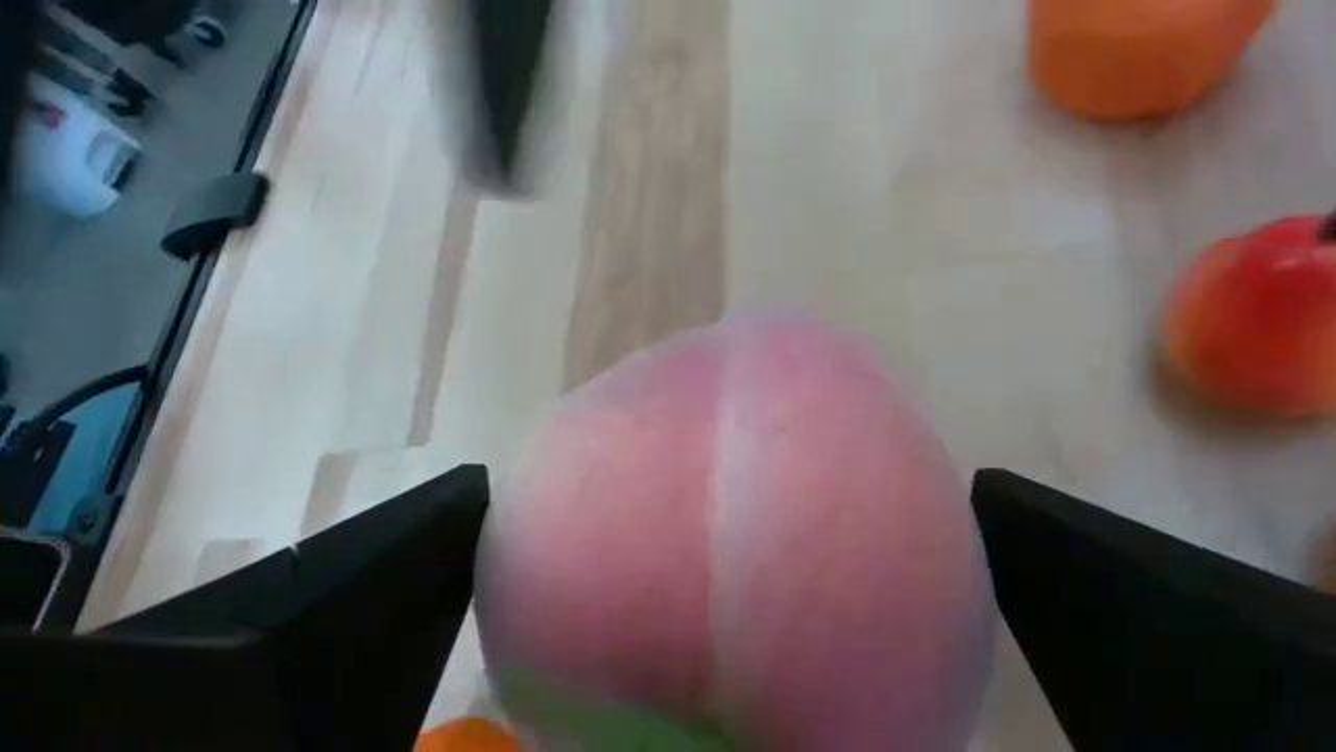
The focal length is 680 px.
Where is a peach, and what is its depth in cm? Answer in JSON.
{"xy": [735, 573], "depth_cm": 7.1}
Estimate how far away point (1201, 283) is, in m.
0.111
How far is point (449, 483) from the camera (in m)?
0.096
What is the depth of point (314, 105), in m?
0.307
